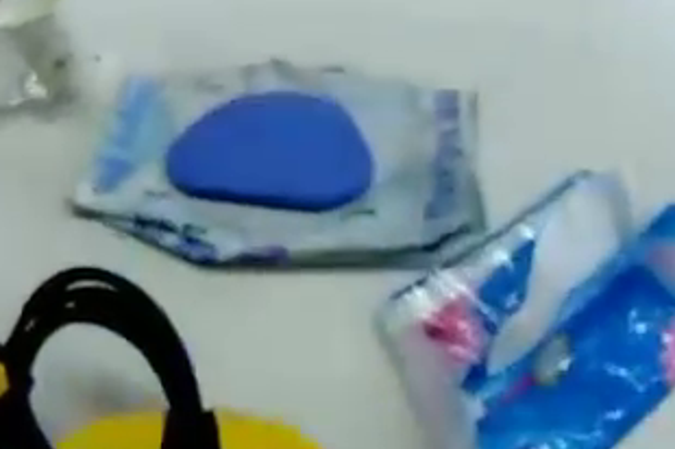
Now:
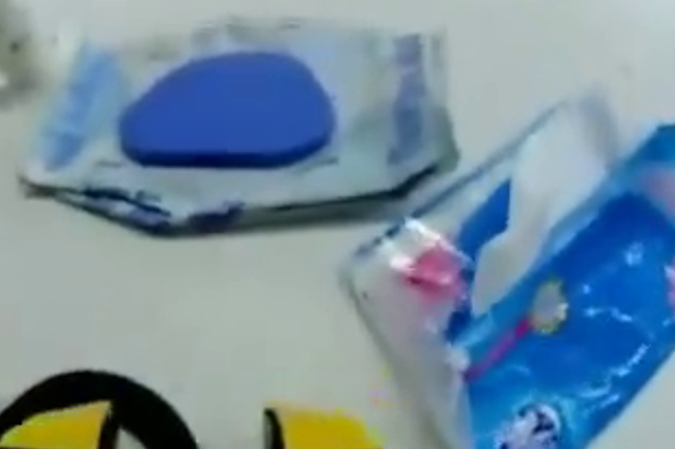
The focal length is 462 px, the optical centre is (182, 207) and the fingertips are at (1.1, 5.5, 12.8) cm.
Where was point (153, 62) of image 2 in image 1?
[200, 94]
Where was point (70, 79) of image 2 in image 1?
[117, 104]
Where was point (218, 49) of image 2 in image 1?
[264, 86]
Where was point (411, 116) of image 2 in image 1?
[447, 174]
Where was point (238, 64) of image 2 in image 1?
[283, 104]
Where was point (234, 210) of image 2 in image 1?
[278, 254]
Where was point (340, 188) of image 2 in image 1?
[378, 240]
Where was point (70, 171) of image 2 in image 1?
[118, 197]
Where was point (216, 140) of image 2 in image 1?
[262, 180]
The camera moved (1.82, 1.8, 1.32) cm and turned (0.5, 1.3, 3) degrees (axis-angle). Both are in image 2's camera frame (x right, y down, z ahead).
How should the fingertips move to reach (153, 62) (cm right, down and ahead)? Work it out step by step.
Match in image 1: (200, 94)
Lens distortion: small
With the camera's turn undone = (200, 94) rotated by (-0.5, -1.3, -3) degrees = (184, 98)
Disparity in y = 98 - 62 = 36 px
Pixels from centre = 98 - 207 = -109 px
Depth = (focal length × move down - pixels from centre × move ahead) / disparity = (462 × 1.8 - (-109) × 1.32) / 36 = (831.6 - (-143.88)) / 36 = 975.48 / 36 = 27.1 cm
Right of the camera ≈ -1.7 cm
Down from the camera ≈ -8.8 cm
From the fingertips = (right, down, depth) - fingertips = (-1.7, -8.8, 27.1) - (1.1, 5.5, 12.8) = (-2.8, -14.3, 14.3) cm
Between the fingers? no
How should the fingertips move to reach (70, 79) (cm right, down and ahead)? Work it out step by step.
Match in image 1: (117, 104)
Lens distortion: too large to triangulate
Depth ≈ 28.3 cm
Right of the camera ≈ -7.2 cm
Down from the camera ≈ -8.2 cm
From the fingertips = (right, down, depth) - fingertips = (-7.2, -8.2, 28.3) - (1.1, 5.5, 12.8) = (-8.3, -13.7, 15.5) cm
Between the fingers? no
